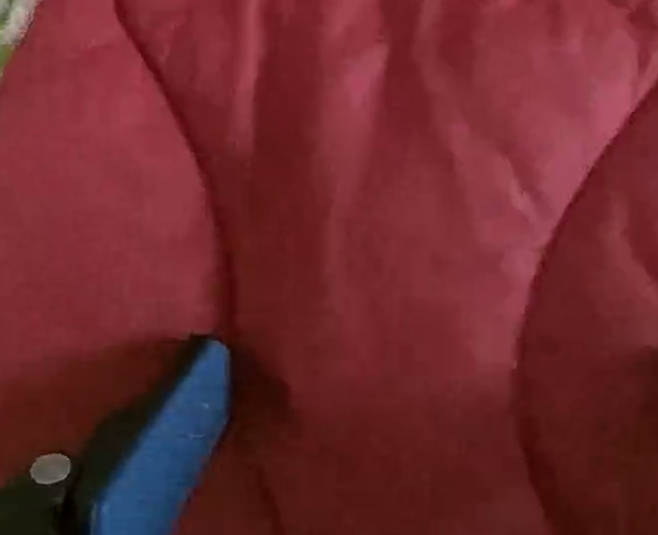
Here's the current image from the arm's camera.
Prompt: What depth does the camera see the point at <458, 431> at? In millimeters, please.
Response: about 109 mm

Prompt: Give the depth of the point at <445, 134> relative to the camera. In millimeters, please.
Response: about 126 mm

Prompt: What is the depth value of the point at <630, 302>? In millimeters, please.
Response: about 107 mm

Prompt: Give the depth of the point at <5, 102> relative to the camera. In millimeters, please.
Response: about 150 mm

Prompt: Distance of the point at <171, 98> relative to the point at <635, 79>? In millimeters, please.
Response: about 115 mm

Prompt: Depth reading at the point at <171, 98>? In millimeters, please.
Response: about 146 mm

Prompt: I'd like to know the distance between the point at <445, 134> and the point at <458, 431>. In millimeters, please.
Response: about 61 mm

